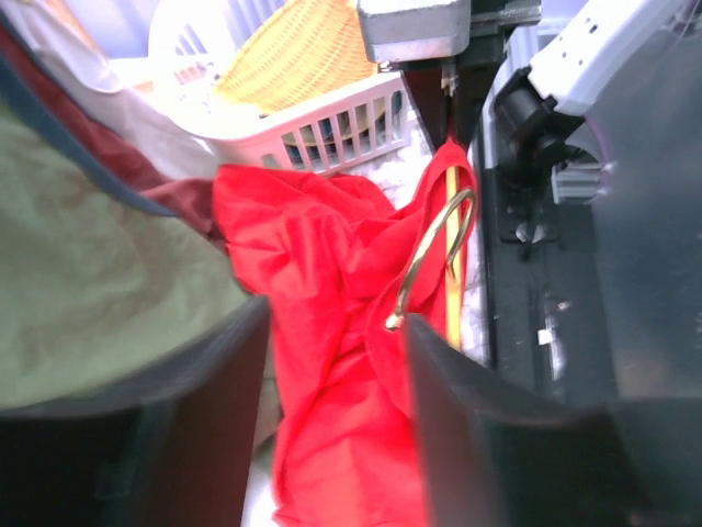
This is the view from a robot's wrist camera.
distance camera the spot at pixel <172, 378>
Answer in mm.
82 millimeters
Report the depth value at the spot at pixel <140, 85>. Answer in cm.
70.7 centimeters
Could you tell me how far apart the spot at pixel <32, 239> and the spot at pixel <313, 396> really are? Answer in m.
0.251 meters
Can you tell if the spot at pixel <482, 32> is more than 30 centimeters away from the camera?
no
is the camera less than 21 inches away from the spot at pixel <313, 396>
yes
